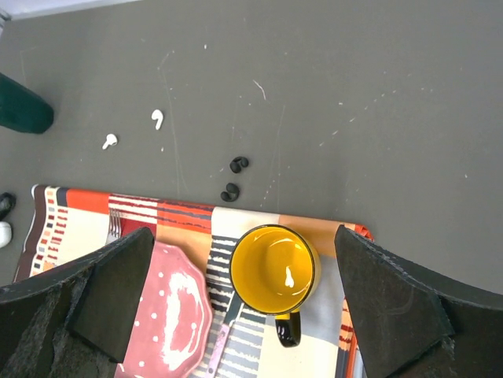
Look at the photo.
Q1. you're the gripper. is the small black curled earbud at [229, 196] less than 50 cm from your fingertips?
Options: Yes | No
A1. Yes

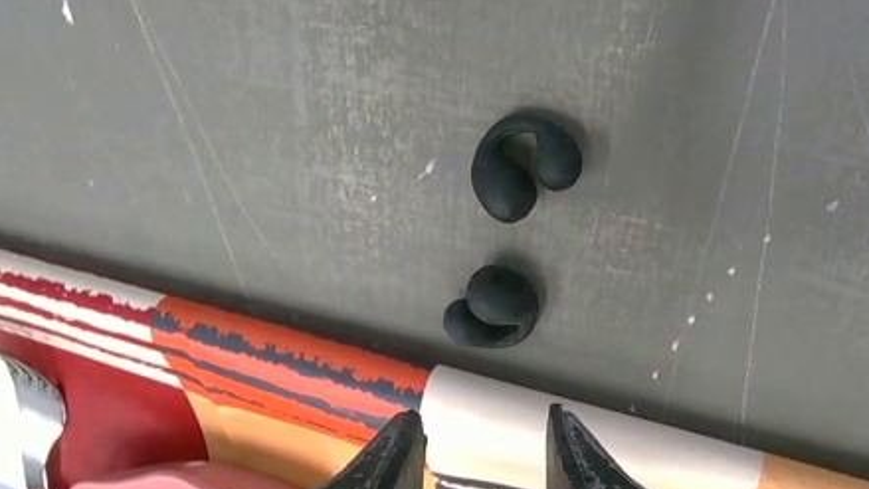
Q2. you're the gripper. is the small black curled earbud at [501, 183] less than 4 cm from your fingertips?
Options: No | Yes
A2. No

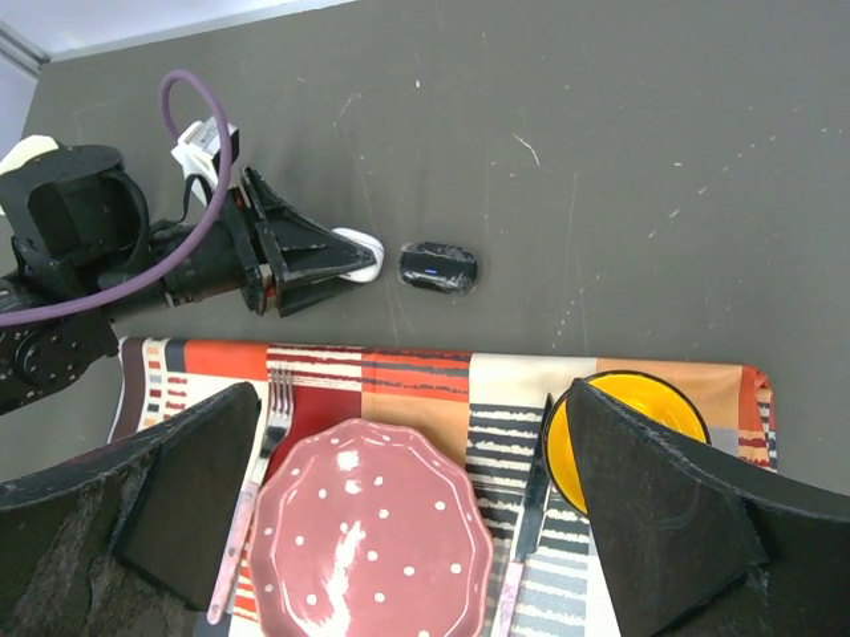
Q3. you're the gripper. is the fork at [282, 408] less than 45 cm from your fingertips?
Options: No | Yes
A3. Yes

